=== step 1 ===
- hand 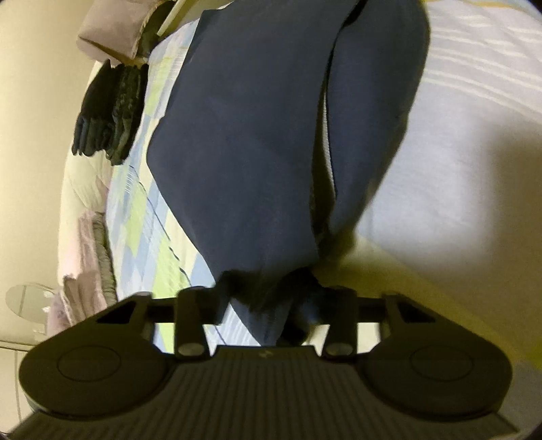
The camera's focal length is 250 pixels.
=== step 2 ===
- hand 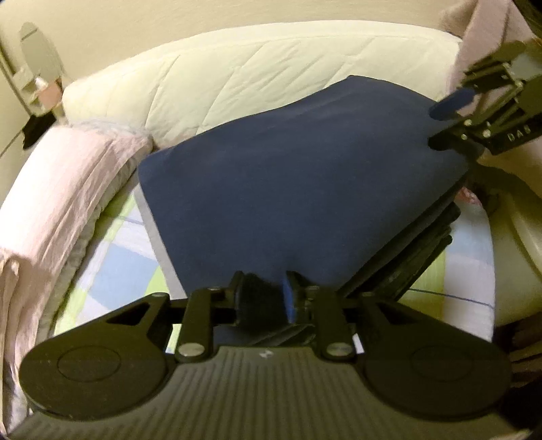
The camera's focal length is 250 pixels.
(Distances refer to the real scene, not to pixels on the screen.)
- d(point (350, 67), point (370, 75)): 36 mm
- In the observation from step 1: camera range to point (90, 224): 908 mm
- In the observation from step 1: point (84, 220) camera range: 906 mm
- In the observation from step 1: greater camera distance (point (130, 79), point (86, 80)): point (86, 80)
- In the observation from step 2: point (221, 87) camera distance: 443 mm
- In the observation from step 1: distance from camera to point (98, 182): 1020 mm
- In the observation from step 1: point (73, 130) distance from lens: 926 mm
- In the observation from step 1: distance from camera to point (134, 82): 685 mm
